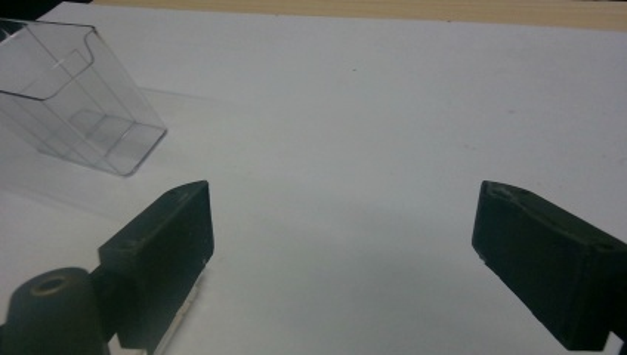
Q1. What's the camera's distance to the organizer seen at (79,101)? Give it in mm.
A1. Approximately 220 mm.

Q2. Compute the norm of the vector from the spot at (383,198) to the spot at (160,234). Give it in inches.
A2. Approximately 6.8 in.

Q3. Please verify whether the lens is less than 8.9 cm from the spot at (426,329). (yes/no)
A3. No.

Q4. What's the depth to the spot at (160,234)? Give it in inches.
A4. Approximately 2.7 in.

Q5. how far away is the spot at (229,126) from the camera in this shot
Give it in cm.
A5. Approximately 28.8 cm.

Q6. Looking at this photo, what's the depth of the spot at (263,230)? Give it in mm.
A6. Approximately 222 mm.

